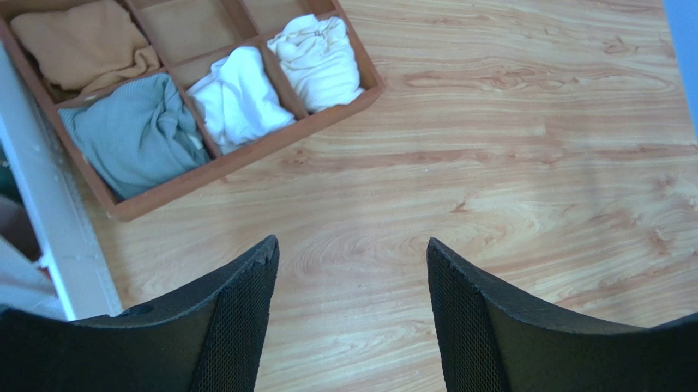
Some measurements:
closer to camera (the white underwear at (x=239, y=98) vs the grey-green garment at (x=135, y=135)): the grey-green garment
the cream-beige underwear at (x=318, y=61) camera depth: 323 mm
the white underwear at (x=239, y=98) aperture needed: 66 mm
